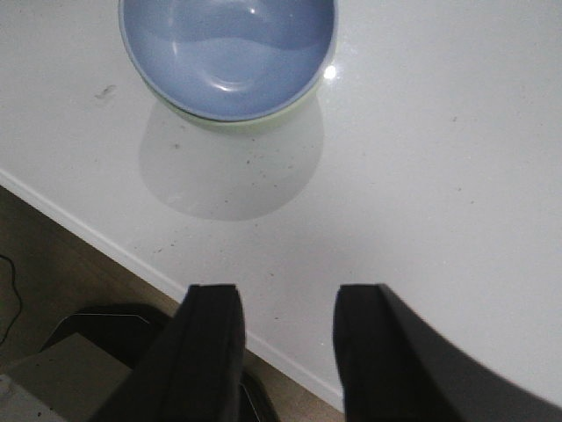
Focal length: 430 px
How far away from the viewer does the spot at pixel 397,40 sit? ~35 centimetres
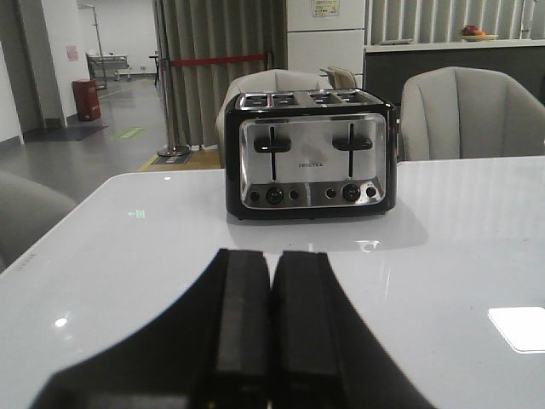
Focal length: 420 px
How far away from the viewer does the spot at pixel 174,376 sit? ~6 centimetres
